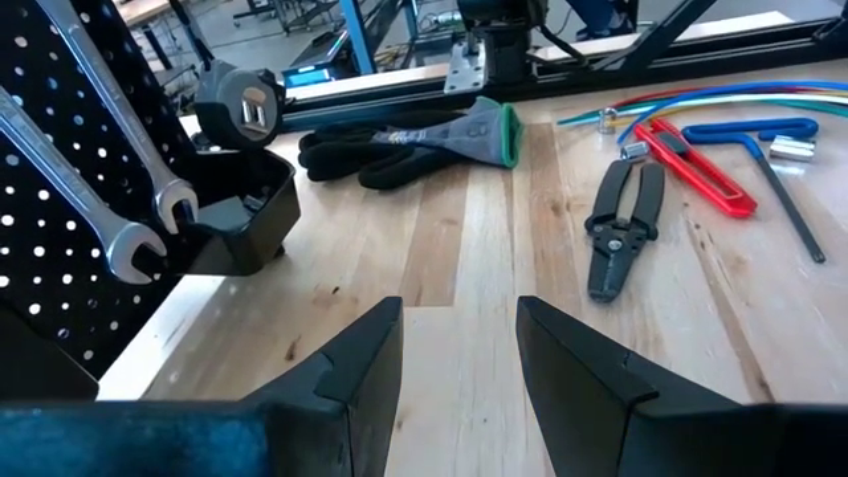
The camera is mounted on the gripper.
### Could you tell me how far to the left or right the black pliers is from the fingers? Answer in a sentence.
I'd say 13.1 centimetres right.

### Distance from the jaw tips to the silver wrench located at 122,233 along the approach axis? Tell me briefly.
Something like 9.3 centimetres.

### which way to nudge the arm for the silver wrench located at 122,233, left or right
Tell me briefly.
The silver wrench located at 122,233? left.

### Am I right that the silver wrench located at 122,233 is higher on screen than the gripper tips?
Yes.

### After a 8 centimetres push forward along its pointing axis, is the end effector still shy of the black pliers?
yes

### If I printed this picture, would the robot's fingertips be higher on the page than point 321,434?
Yes.

